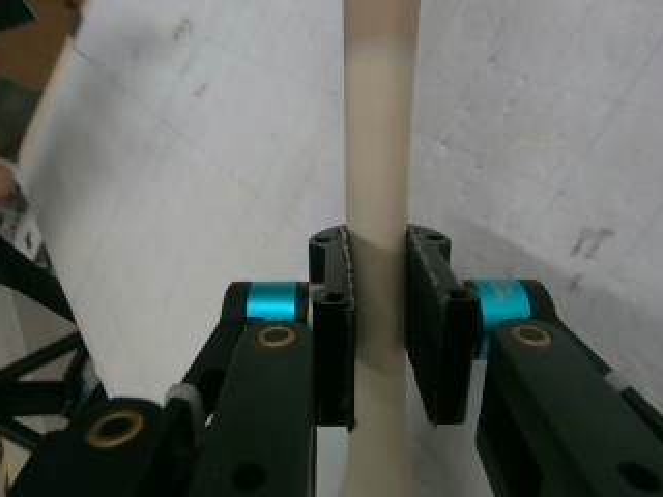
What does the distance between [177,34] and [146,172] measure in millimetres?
83

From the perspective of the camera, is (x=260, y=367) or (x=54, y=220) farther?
(x=54, y=220)

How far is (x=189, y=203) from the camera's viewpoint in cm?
20.5

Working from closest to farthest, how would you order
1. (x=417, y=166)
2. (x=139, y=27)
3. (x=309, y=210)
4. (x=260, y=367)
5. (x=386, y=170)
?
(x=260, y=367)
(x=386, y=170)
(x=417, y=166)
(x=309, y=210)
(x=139, y=27)

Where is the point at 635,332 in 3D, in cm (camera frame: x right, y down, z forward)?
(6.2, 1.7, 9.2)

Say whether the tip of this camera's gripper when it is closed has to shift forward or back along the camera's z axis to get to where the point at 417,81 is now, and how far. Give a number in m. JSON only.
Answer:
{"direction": "forward", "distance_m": 0.028}

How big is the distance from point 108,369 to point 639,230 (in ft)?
0.724

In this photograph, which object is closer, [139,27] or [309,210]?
[309,210]

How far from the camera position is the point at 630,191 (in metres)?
0.098

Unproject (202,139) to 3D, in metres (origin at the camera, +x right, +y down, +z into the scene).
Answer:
(-0.061, -0.051, 0.210)

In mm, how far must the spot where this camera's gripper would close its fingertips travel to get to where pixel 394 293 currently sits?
22

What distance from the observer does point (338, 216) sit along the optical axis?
5.83 inches

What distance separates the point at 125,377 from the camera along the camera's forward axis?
0.206 metres

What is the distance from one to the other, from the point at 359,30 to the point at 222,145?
0.410ft

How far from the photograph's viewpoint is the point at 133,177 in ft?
0.802

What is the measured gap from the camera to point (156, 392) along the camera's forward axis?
0.188 meters

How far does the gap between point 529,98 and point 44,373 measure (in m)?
1.990

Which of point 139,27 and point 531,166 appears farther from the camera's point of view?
point 139,27

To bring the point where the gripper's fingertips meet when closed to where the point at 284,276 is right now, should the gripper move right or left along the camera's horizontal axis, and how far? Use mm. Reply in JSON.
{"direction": "left", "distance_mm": 25}

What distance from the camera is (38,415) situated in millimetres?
1385

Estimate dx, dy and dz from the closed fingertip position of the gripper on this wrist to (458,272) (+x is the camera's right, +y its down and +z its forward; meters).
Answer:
(0.025, -0.002, 0.006)

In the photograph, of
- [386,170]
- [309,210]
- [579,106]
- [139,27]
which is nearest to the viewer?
[386,170]

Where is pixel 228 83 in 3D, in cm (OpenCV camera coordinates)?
(-4.7, -7.6, 20.7)

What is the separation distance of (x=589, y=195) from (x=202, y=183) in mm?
155

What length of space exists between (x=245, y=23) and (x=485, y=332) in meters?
0.192

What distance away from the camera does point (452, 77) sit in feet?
0.434

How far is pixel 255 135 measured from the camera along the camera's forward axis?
0.608 feet
